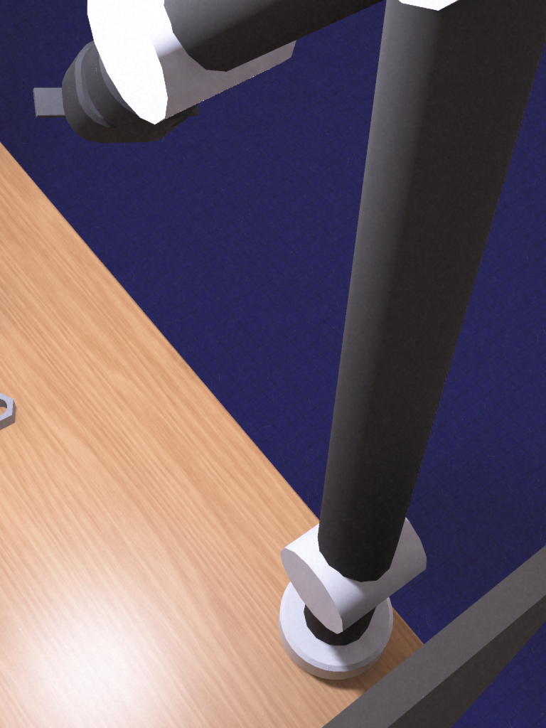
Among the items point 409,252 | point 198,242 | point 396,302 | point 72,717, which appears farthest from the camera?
point 198,242

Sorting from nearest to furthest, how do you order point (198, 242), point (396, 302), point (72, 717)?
point (396, 302) → point (72, 717) → point (198, 242)

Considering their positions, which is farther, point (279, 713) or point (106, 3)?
point (279, 713)

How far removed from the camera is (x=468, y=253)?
43.9 centimetres

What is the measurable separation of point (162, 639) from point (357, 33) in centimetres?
221.9

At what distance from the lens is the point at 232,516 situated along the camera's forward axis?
979 millimetres

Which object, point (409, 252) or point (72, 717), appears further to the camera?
point (72, 717)

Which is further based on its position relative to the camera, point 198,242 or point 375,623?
point 198,242

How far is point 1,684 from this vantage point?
0.88 metres

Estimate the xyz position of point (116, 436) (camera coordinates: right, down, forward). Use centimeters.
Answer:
(-16.1, 7.4, 102.1)

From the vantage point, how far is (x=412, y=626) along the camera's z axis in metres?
1.88

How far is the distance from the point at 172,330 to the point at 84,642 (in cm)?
134.5

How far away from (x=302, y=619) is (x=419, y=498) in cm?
115.8

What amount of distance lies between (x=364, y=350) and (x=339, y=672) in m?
0.46

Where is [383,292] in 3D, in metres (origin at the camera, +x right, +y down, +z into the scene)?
(0.052, -0.033, 0.465)

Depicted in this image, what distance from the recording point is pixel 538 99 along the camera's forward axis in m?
2.65

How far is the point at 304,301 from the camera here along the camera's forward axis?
2268mm

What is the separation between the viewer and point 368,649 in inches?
34.62

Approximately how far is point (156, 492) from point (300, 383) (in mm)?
1177

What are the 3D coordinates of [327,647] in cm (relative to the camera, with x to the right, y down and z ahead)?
(4.8, 25.1, 87.9)

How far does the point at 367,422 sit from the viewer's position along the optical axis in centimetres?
55.8

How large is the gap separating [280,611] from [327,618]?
0.13 metres

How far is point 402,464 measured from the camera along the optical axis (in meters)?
0.60
